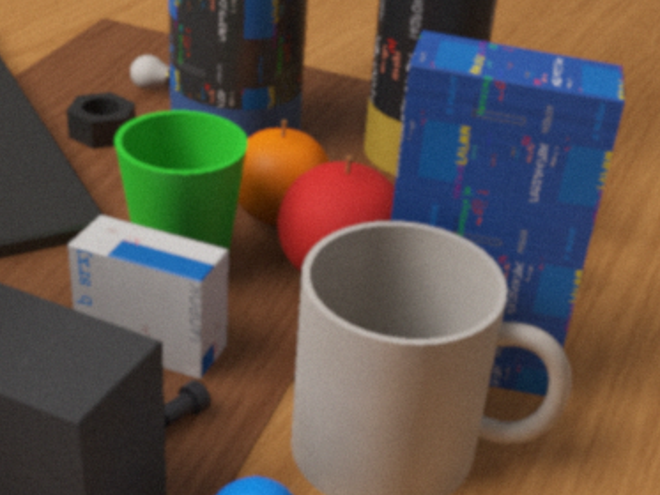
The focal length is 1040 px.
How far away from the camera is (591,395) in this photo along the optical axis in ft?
1.769

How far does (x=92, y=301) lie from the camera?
0.527 meters

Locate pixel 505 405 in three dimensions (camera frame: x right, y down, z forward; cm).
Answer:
(9.0, 8.2, 52.9)

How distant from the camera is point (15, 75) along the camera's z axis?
0.789 meters

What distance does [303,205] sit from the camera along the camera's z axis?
0.565 m

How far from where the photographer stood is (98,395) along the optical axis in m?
0.390

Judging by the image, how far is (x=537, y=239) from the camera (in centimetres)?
48.4

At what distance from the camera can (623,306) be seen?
1.985ft

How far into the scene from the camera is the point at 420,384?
0.424 metres

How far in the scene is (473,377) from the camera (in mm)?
437

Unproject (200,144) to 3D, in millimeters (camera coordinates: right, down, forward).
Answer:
(-70, -57, 591)
